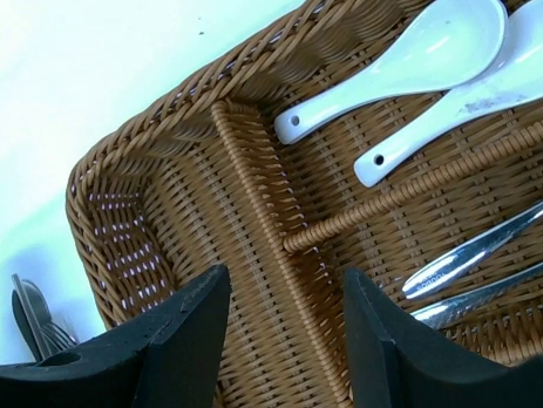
<question>Can you tell me which is farther away, the spot at [134, 406] or the spot at [292, 149]?
Options: the spot at [134, 406] | the spot at [292, 149]</question>
<answer>the spot at [292, 149]</answer>
<question>Of the spot at [9, 93] and the wicker tray near [153, 149], which sits deeper in the scene?
Options: the wicker tray near [153, 149] | the spot at [9, 93]</question>
<answer>the spot at [9, 93]</answer>
<question>Compare the spot at [452, 199] with the spot at [189, 310]: which one is closer to the camera?
Options: the spot at [189, 310] | the spot at [452, 199]</question>
<answer>the spot at [189, 310]</answer>
<question>Distance, the spot at [452, 199] to the wicker tray near [153, 149]?
Options: 12 centimeters | 6 centimeters | 18 centimeters | 9 centimeters</question>
<answer>18 centimeters</answer>
<question>So how far is the spot at [9, 93] from the spot at [134, 406]?
Options: 41 centimeters | 18 centimeters</question>
<answer>41 centimeters</answer>
<question>What depth would a depth sensor at the camera report for the spot at [311, 215]?
Options: 46 centimeters | 28 centimeters</question>
<answer>28 centimeters</answer>
<question>Estimate depth: the spot at [31, 126].
Options: 18 centimeters | 39 centimeters</question>
<answer>39 centimeters</answer>
